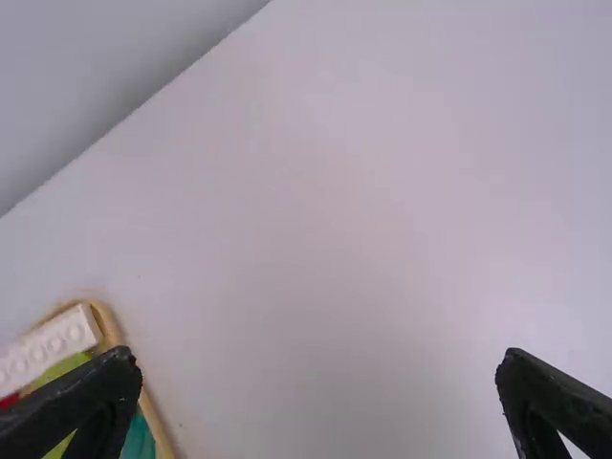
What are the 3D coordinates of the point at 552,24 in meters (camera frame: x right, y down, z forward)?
(0.171, -0.150, 0.266)

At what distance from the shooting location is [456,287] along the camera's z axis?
0.230 m

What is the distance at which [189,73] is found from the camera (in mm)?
343

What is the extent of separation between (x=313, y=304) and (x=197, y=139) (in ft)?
0.572

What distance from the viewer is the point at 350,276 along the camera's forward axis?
0.248 meters

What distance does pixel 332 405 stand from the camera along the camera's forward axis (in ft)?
0.746

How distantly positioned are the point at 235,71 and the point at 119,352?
0.296 meters

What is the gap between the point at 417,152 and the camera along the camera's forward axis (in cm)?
26.3

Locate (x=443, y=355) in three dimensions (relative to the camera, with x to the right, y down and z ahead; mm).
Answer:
(76, 72, 220)

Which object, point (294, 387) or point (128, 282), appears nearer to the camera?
point (294, 387)

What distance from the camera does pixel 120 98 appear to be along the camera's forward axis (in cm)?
35.4

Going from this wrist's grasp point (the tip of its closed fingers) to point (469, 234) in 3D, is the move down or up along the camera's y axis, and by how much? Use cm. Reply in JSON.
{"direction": "up", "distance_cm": 3.3}

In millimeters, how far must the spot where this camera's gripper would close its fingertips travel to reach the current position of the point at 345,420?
151

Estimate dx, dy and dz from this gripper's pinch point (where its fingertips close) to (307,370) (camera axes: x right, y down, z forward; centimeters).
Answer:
(-0.5, 5.3, 14.2)

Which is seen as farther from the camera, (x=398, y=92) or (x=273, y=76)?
(x=273, y=76)

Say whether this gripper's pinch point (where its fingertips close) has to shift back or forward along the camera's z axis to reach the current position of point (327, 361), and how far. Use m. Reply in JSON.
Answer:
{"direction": "forward", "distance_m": 0.141}

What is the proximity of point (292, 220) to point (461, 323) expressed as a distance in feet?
0.430

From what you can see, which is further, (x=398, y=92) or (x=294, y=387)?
(x=398, y=92)

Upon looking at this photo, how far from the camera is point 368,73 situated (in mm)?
292

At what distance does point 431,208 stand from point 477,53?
12.7 cm

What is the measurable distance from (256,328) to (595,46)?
301 mm

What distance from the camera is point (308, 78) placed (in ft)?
1.003

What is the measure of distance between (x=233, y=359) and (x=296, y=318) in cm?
5.1

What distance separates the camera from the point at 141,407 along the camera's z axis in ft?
0.798

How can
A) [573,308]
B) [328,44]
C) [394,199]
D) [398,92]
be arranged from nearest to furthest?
1. [573,308]
2. [394,199]
3. [398,92]
4. [328,44]

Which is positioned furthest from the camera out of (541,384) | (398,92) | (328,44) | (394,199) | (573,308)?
(328,44)

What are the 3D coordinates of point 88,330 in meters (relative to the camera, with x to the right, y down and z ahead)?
(-0.163, 0.070, 0.268)
